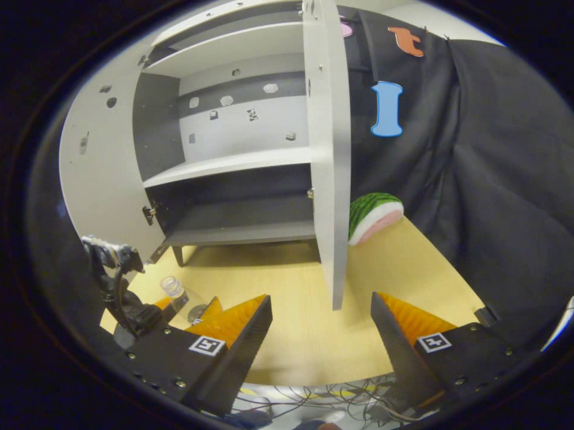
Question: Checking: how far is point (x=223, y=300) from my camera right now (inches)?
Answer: 18.1 in

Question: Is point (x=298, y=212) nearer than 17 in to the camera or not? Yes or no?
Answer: No

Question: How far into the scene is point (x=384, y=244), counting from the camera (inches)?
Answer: 21.5 in

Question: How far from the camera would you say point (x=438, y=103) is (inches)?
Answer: 19.4 in

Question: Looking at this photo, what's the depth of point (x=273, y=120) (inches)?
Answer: 23.2 in

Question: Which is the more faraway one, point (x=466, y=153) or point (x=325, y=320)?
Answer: Point (x=466, y=153)

